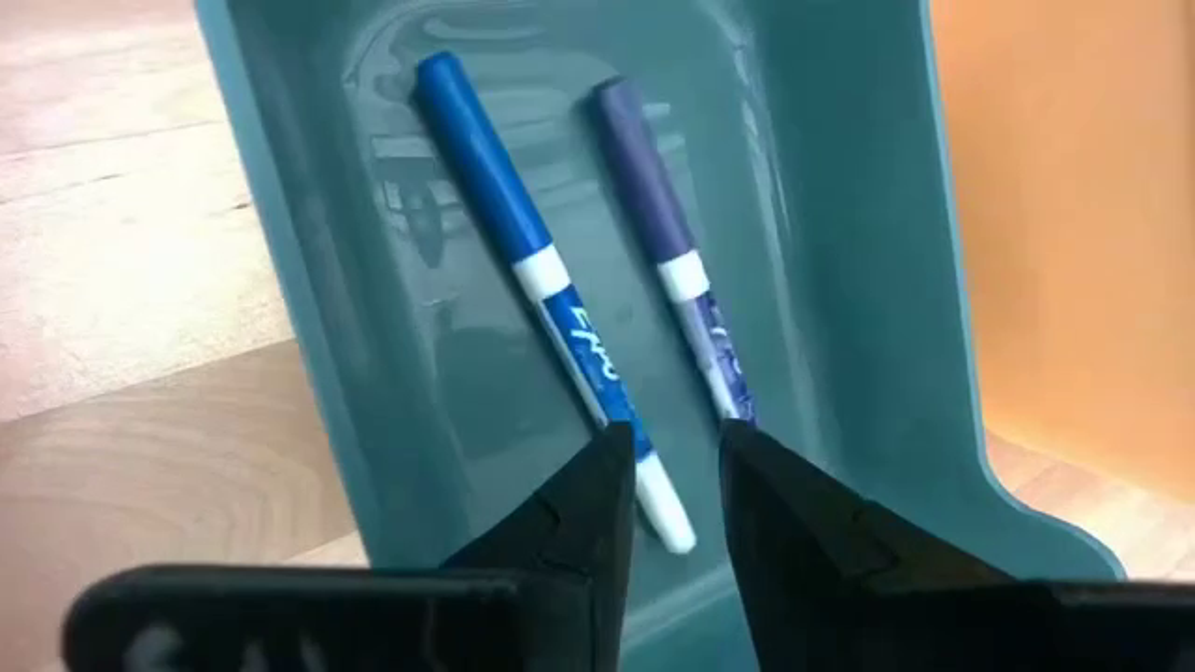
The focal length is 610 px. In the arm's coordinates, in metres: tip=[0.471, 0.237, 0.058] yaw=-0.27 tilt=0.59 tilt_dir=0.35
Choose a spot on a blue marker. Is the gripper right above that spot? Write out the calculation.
Blue marker: pixel (462, 129)
Going straight down, the gripper lands at: (559, 417)
Offset right in the image ~ -0.026 m
Offset up in the image ~ 0.064 m
Image right, in the arm's axes = (cos(yaw), sin(yaw)) = (cos(-0.27), sin(-0.27)) = (0.964, -0.267)
Image up, in the arm's axes = (-sin(yaw), cos(yaw)) = (0.267, 0.964)
Move = offset right * image right + offset up * image up = -0.026 * (0.964, -0.267) + 0.064 * (0.267, 0.964) = (-0.008, 0.069) m
Target = tip + move = (0.471, 0.237) + (-0.008, 0.069) = (0.463, 0.306) m
Length of the move = sqrt((-0.008)**2 + 0.069**2) = 0.069 m
Lined up (within 0.02 m)? 0.069 >= 0.02, so no
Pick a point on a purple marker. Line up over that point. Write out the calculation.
Purple marker: pixel (628, 142)
Going straight down, the gripper lands at: (559, 417)
Offset right in the image ~ 0.015 m
Offset up in the image ~ 0.067 m
Image right, in the arm's axes = (cos(yaw), sin(yaw)) = (cos(-0.27), sin(-0.27)) = (0.964, -0.267)
Image up, in the arm's axes = (-sin(yaw), cos(yaw)) = (0.267, 0.964)
Move = offset right * image right + offset up * image up = 0.015 * (0.964, -0.267) + 0.067 * (0.267, 0.964) = (0.032, 0.061) m
Target = tip + move = (0.471, 0.237) + (0.032, 0.061) = (0.503, 0.298) m
Length of the move = sqrt(0.032**2 + 0.061**2) = 0.069 m
Lined up to begin with (within 0.02 m)? 0.069 >= 0.02, so no
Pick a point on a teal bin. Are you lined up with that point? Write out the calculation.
Teal bin: pixel (787, 83)
Going straight down, the gripper lands at: (559, 417)
Offset right in the image ~ 0.060 m
Offset up in the image ~ 0.087 m
Image right, in the arm's axes = (cos(yaw), sin(yaw)) = (cos(-0.27), sin(-0.27)) = (0.964, -0.267)
Image up, in the arm's axes = (-sin(yaw), cos(yaw)) = (0.267, 0.964)
Move = offset right * image right + offset up * image up = 0.060 * (0.964, -0.267) + 0.087 * (0.267, 0.964) = (0.081, 0.068) m
Target = tip + move = (0.471, 0.237) + (0.081, 0.068) = (0.552, 0.305) m
Length of the move = sqrt(0.081**2 + 0.068**2) = 0.106 m
Lined up (within 0.02 m)? 0.106 >= 0.02, so no
